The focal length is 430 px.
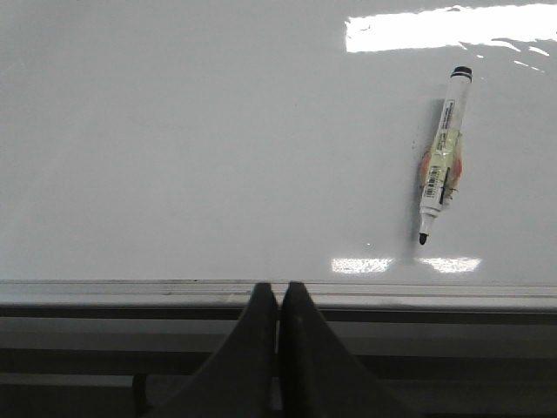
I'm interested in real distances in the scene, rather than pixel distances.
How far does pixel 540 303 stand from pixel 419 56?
0.210 m

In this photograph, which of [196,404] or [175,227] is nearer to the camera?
[196,404]

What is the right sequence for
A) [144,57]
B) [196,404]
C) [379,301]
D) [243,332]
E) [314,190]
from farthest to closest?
[144,57] → [314,190] → [379,301] → [243,332] → [196,404]

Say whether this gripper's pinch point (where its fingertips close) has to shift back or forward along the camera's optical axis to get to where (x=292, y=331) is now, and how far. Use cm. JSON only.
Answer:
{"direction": "back", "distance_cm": 2.8}

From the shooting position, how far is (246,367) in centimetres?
7.5

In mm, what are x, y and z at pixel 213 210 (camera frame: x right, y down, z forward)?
(-51, 14, 335)

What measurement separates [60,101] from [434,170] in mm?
308

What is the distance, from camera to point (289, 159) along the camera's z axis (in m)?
0.342

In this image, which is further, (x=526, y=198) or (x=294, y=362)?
(x=526, y=198)

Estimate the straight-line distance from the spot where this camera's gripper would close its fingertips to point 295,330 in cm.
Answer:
2.9

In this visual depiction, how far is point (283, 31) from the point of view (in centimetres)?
37.3

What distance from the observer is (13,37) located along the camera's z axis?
0.386 meters

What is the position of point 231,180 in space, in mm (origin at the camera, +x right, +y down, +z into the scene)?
(-37, -9, 340)

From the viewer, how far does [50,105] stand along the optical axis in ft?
1.198

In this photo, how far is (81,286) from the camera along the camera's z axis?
324 millimetres

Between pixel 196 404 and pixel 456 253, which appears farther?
pixel 456 253

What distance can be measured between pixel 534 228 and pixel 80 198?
0.347 meters

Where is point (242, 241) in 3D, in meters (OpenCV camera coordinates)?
(-0.028, 0.038, 0.327)

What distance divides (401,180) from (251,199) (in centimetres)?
11.8

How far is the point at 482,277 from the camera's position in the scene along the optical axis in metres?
0.314

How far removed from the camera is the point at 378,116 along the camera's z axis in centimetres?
34.8

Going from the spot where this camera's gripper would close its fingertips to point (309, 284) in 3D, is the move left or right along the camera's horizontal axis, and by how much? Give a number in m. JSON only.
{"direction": "right", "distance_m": 0.023}

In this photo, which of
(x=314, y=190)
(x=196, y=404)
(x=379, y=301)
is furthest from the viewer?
(x=314, y=190)

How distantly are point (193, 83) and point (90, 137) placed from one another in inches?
3.75

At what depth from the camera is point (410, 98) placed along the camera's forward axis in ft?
1.152

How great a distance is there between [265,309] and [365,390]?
3.2 centimetres

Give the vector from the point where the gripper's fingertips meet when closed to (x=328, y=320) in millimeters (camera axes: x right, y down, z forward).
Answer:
(37, 63, 203)
